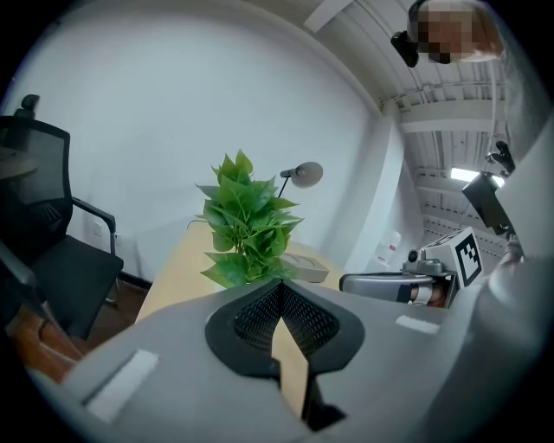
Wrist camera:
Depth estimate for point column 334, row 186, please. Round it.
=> About 114 centimetres.
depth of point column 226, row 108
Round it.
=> About 63 centimetres.
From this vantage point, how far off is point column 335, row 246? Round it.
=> About 130 centimetres.
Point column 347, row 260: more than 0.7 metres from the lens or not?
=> Yep.
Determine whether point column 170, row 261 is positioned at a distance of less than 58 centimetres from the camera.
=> Yep.
